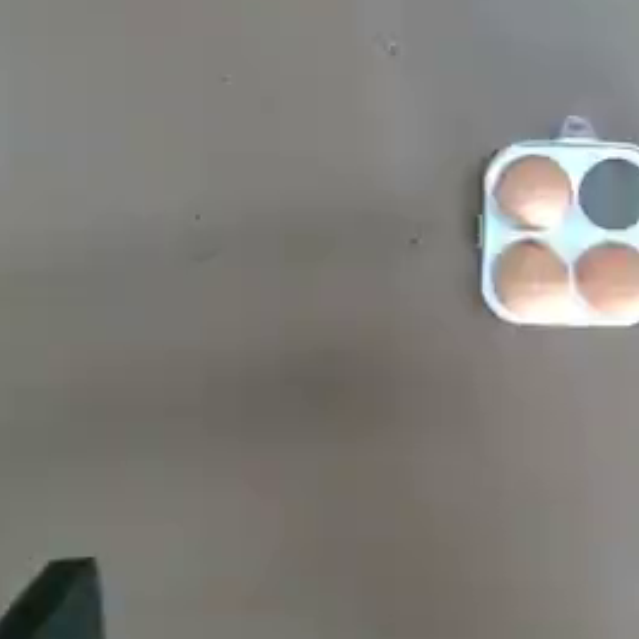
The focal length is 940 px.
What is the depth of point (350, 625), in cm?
58.7
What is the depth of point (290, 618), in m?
0.588
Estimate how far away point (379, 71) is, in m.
0.550
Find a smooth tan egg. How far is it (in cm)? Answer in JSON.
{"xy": [534, 290], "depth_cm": 51.7}
